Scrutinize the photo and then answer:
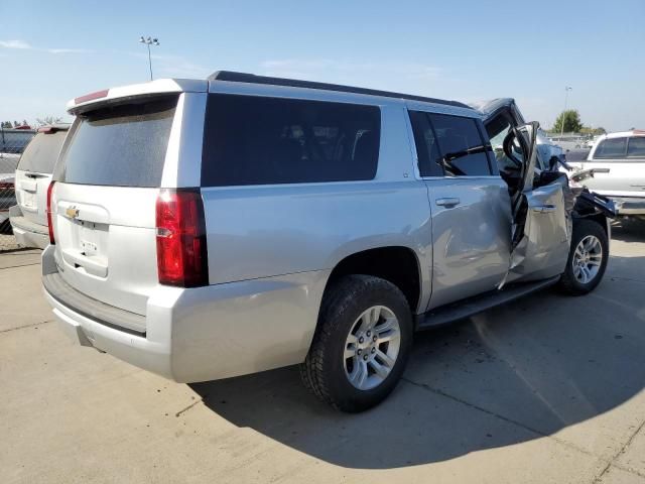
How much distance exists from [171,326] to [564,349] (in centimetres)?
327

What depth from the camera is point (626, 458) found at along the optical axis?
2691mm

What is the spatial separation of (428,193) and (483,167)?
94 cm

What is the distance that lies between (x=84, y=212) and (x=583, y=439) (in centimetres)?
312

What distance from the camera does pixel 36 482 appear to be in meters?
2.56

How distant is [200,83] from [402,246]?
1.56 m

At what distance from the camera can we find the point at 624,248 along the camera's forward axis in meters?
8.12

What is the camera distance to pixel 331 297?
9.65ft

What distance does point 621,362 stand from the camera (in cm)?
386

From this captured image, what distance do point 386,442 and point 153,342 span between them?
4.70 ft

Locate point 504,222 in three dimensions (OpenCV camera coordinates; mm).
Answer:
(1488, -161, 4098)

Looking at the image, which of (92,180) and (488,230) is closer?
(92,180)

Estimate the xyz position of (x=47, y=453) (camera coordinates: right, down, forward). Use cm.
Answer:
(-153, 118, 279)

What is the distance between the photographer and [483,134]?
4246mm

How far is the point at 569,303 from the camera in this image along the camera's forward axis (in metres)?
5.29

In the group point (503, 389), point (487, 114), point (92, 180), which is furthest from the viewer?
point (487, 114)

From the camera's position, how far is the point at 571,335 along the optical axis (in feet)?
14.5

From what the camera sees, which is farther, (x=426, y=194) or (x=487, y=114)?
(x=487, y=114)

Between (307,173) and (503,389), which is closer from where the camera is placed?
(307,173)

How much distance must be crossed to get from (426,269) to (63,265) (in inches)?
94.1

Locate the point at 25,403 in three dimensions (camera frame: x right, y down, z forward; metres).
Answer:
(-1.97, 1.07, 3.33)

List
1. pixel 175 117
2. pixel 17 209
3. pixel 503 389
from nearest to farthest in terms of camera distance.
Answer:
pixel 175 117 → pixel 503 389 → pixel 17 209

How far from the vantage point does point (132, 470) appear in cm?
264
